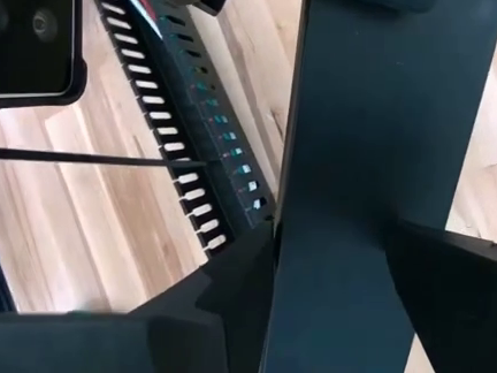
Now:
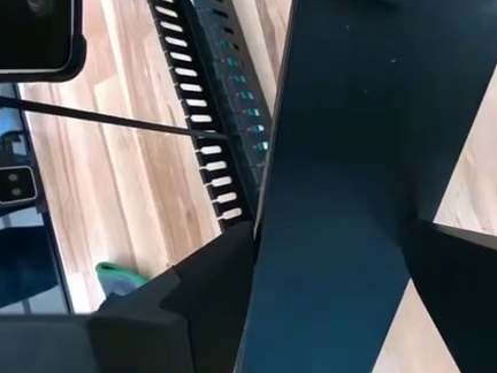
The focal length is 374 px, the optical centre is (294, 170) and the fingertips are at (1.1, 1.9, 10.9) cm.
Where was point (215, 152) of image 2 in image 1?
[192, 180]
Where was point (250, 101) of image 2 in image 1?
[225, 125]
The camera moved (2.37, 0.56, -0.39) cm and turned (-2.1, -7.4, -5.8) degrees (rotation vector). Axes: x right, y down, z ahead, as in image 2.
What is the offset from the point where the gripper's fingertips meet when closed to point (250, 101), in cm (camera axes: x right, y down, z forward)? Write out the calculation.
Same point in image 1: (225, 125)
Lens distortion: small
Without the rotation = (225, 125) rotated by (2.1, 7.4, 5.8) degrees = (279, 108)
Parallax in x = 279 − 250 = 29 px
Pixels from centre = 279 − 294 = -15 px
Depth = (focal length × move right − pixels from centre × move ahead) / parallax = (374 × 2.37 − (-15) × (-0.39)) / 29 = (886.38 − 5.85) / 29 = 880.53 / 29 = 30.4 cm
Right of the camera = (x − centre x) × depth / focal length = (250 − 294) × 30.4 / 374 = -3.6 cm
Down from the camera = (y − centre y) × depth / focal length = (101 − 170) × 30.4 / 374 = -5.6 cm
Offset = (right, down, depth) − fingertips = (-3.6, -5.6, 30.4) − (1.1, 1.9, 10.9) = (-4.7, -7.5, 19.5) cm
Would the fingertips close on that exact spot? no
